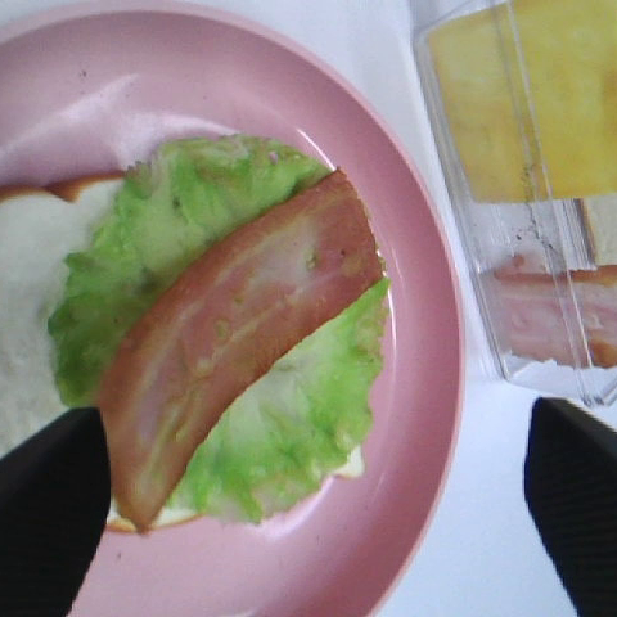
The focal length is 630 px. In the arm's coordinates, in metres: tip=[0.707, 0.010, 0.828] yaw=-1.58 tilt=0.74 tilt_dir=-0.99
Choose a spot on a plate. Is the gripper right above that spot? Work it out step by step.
Plate: at (68, 93)
Spot straight below the gripper: (183, 405)
Gap right in the image ≈ -0.020 m
Gap up in the image ≈ 0.085 m
Image right, in the arm's axes = (cos(yaw), sin(yaw)) = (cos(-1.58), sin(-1.58)) = (-0.009, -1.000)
Image up, in the arm's axes = (-sin(yaw), cos(yaw)) = (1.000, -0.009)
Move = gap right × image right + gap up × image up = -0.020 × (-0.009, -1.000) + 0.085 × (1.000, -0.009) = (0.085, 0.019) m
Target = tip + move = (0.707, 0.010) + (0.085, 0.019) = (0.792, 0.029) m
Length of the move = √(0.085² + 0.019²) = 0.087 m
Lined up (within 0.02 m)? 0.087 ≥ 0.02, so no
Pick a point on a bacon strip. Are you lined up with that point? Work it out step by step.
Bacon strip: at (288, 270)
Spot straight below the gripper: (183, 405)
Gap right in the image ≈ 0.039 m
Gap up in the image ≈ 0.036 m
Image right, in the arm's axes = (cos(yaw), sin(yaw)) = (cos(-1.58), sin(-1.58)) = (-0.009, -1.000)
Image up, in the arm's axes = (-sin(yaw), cos(yaw)) = (1.000, -0.009)
Move = gap right × image right + gap up × image up = 0.039 × (-0.009, -1.000) + 0.036 × (1.000, -0.009) = (0.036, -0.039) m
Target = tip + move = (0.707, 0.010) + (0.036, -0.039) = (0.743, -0.029) m
Length of the move = √(0.036² + (-0.039)²) = 0.053 m
Lined up (within 0.02 m)? 0.053 ≥ 0.02, so no
